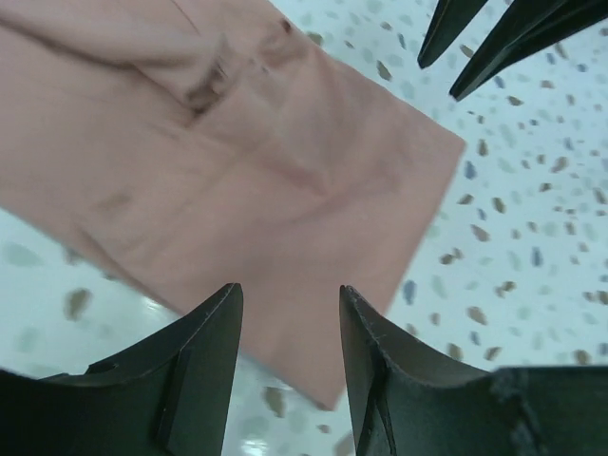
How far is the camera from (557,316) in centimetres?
33.4

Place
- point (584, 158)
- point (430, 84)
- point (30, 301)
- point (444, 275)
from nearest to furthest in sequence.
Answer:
point (30, 301), point (444, 275), point (430, 84), point (584, 158)

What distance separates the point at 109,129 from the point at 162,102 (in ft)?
0.134

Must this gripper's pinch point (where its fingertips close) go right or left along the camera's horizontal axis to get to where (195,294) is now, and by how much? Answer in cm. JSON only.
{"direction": "left", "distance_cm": 6.6}

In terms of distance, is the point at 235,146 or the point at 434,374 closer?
the point at 434,374

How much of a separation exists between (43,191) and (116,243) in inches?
2.07

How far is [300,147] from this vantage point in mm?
288

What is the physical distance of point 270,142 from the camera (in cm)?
28.0

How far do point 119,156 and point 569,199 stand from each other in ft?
1.368

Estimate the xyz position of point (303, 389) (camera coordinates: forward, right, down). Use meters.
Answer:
(0.245, -0.004, 0.105)

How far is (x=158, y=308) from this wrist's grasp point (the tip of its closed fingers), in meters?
0.119

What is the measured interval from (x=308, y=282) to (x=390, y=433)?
0.658 feet

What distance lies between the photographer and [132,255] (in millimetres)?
230

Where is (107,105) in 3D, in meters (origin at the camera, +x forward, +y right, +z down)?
(0.246, -0.136, -0.084)

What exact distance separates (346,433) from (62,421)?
0.239 m

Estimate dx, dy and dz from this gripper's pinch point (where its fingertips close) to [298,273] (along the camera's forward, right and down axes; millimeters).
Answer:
(114, 0, 5)

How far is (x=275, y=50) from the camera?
0.300 m

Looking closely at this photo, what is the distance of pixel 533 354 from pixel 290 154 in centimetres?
26.6

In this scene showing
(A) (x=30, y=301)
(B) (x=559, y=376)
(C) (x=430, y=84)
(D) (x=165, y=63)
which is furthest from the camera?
(C) (x=430, y=84)

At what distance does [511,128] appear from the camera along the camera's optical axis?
375 mm

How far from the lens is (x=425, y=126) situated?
334 millimetres

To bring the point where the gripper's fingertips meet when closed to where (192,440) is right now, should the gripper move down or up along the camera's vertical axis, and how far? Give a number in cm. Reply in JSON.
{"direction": "down", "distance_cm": 2.2}

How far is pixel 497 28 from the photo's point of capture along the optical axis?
168 mm

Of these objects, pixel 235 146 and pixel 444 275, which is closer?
pixel 235 146

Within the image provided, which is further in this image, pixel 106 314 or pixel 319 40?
pixel 319 40

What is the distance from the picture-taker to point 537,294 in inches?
13.07

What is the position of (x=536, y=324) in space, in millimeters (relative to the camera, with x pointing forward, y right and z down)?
(324, 200, 82)
